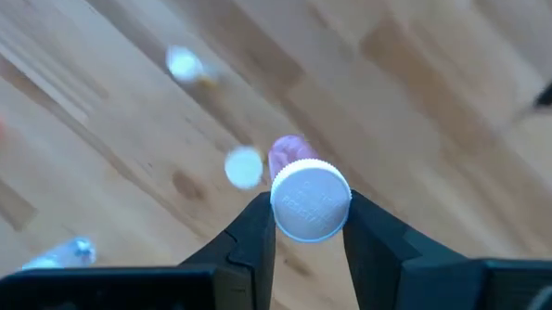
Is the spot at (467, 163) in excess of 20 cm from the lens?
Answer: Yep
the camera and the spot at (431, 193) more than 50 cm apart?
Answer: Nope
Find the depth of the spot at (52, 32).
Answer: About 26.7 cm
Can you estimate how far the spot at (431, 193) is from the spot at (466, 0)?
Answer: About 17.2 cm
camera to the spot at (187, 144) distance pls
Answer: About 27.6 cm
What distance separates the spot at (35, 167) from the camera?
Answer: About 28.3 cm
Find out if the spot at (185, 233) is farther than 70 cm from the camera
Answer: Nope
